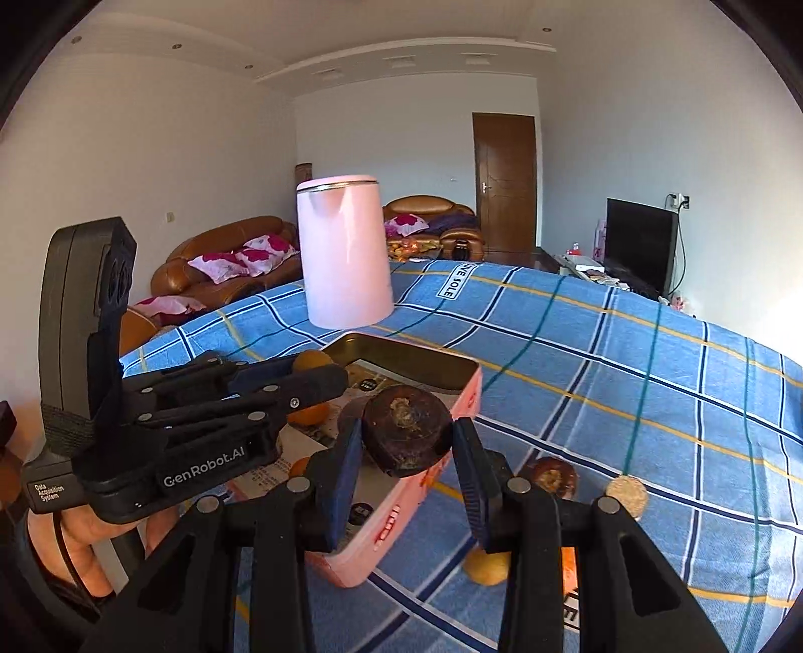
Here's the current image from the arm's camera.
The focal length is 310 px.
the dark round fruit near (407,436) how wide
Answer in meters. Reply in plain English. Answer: The dark round fruit near (407,436) is approximately 0.035 meters in width.
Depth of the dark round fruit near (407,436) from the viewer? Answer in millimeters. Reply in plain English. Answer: The z-distance from the camera to the dark round fruit near (407,436) is 111 millimeters.
